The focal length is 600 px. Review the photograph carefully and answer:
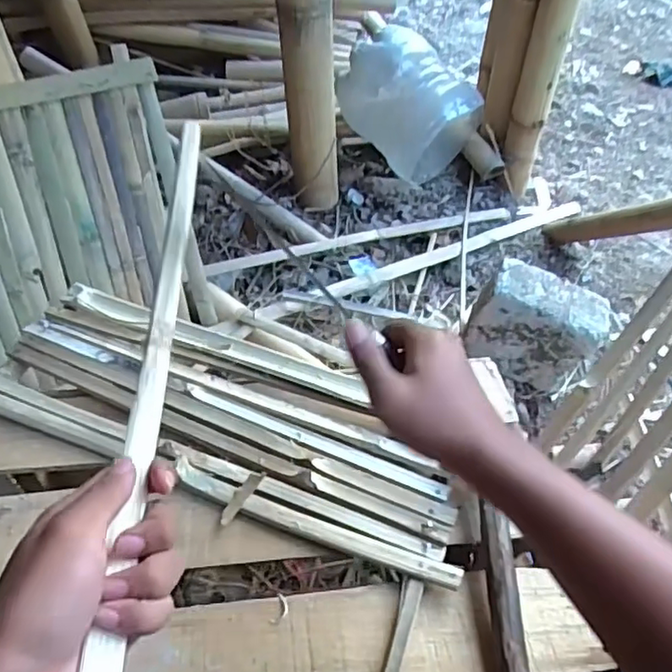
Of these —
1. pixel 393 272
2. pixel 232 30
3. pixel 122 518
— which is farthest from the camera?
pixel 232 30

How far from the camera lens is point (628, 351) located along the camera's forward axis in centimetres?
88.5

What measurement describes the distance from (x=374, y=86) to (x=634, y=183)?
739mm

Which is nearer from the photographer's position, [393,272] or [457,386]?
[457,386]

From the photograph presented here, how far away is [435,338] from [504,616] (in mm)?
250

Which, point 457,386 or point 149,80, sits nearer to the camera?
point 457,386

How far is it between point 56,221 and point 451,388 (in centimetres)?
77.2

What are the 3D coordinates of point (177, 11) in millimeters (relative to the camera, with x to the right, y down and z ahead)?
(-400, -818, 1519)

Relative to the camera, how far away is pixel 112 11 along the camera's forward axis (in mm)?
1435

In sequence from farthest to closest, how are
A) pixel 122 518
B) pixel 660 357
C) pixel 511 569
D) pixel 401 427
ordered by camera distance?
pixel 660 357 > pixel 511 569 > pixel 401 427 > pixel 122 518

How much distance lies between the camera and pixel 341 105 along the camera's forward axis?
4.548 feet

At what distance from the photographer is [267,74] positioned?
5.327ft

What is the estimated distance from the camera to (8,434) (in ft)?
2.052

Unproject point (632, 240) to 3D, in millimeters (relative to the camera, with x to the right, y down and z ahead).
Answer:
(680, -218, 1381)

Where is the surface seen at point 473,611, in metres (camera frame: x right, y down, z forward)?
(0.119, 0.239, 0.522)

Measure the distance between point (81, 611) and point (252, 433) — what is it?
337mm

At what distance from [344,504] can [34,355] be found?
1.274 feet

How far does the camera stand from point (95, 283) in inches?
38.29

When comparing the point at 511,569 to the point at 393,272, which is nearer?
the point at 511,569

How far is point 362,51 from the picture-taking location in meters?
1.301

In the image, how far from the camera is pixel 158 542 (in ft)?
1.038

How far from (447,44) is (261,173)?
3.498 feet

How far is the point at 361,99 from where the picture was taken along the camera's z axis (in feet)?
4.463
